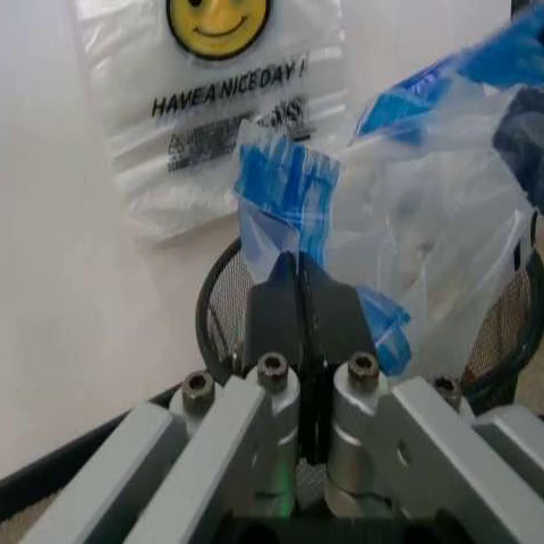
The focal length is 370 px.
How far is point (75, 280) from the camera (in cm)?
47.4
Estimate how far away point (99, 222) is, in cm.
46.7
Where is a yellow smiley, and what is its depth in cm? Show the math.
Location: (215, 28)
Endpoints: (171, 30), (262, 30)
Apparent size = 262 - 171 = 91 px
True size ~ 11.2 cm
Depth = focal length * true size / apparent size = 370 * 11.2 / 91 = 45.5 cm
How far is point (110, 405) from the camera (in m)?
0.54
